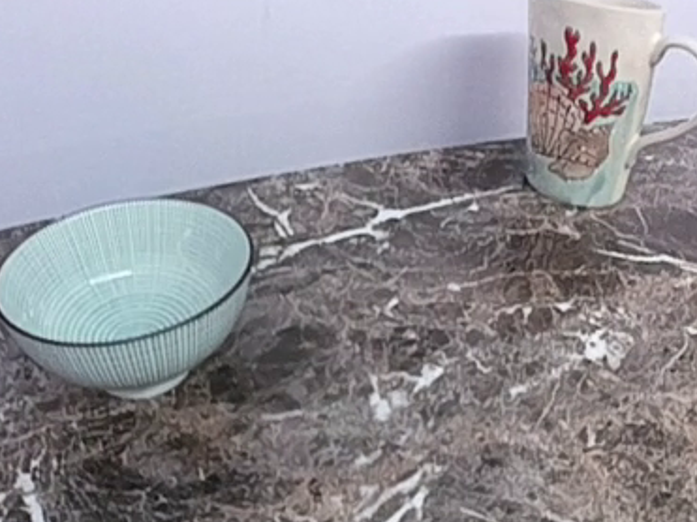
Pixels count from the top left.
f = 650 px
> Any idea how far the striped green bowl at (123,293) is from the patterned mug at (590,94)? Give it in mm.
300 millimeters
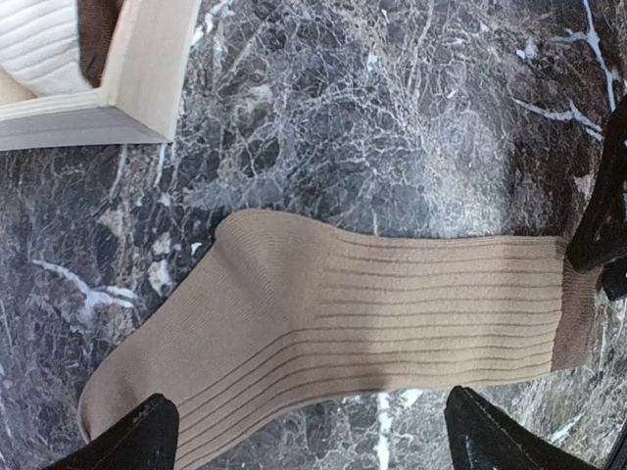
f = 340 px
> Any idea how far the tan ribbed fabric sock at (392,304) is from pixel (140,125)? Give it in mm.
126 millimeters
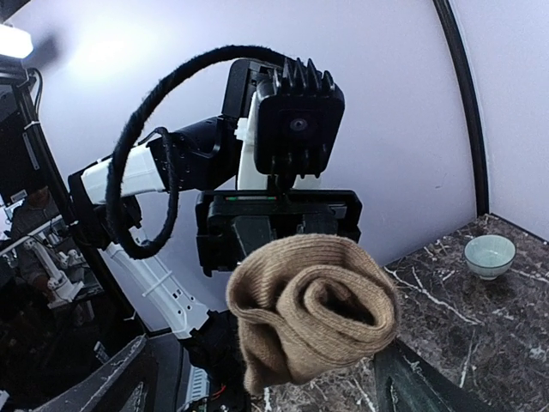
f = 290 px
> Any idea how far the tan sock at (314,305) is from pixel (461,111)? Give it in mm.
794 millimeters
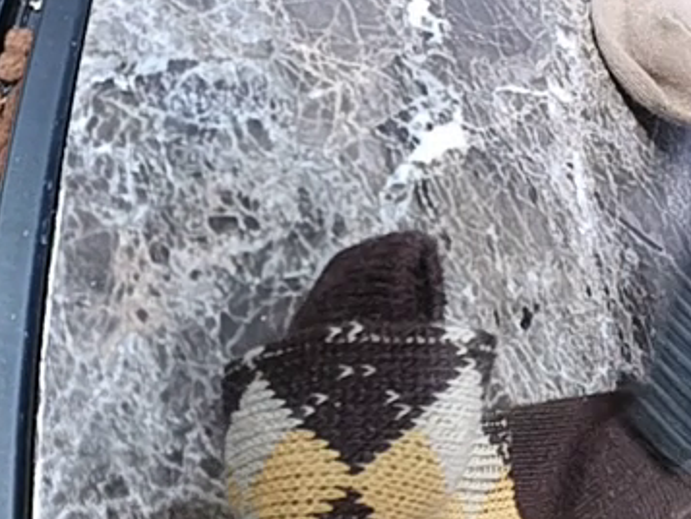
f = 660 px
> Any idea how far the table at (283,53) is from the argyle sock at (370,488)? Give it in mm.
104 millimeters
